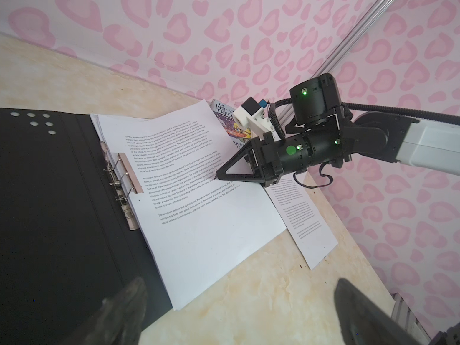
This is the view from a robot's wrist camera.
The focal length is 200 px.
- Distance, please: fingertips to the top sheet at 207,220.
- 9.9 in
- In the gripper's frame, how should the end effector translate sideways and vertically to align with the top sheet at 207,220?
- left: 1.9 in, then down: 5.0 in
